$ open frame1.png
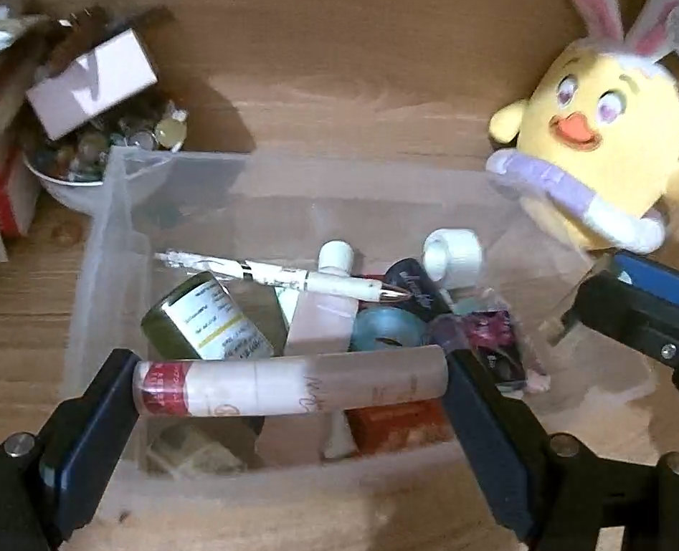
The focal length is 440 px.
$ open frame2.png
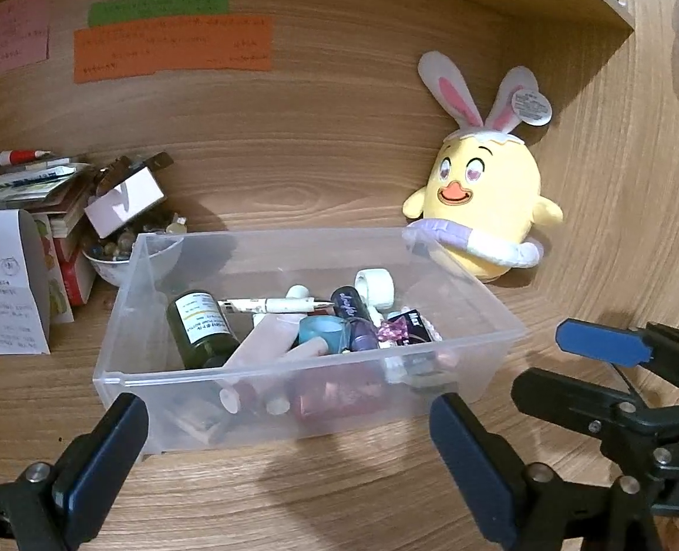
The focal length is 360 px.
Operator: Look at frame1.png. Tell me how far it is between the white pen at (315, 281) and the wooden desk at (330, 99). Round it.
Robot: 18 cm
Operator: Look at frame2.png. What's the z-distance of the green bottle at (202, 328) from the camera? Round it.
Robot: 22 cm
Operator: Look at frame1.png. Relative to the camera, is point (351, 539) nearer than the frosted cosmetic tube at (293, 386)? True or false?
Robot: False
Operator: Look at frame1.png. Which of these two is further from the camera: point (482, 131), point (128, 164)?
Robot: Point (482, 131)
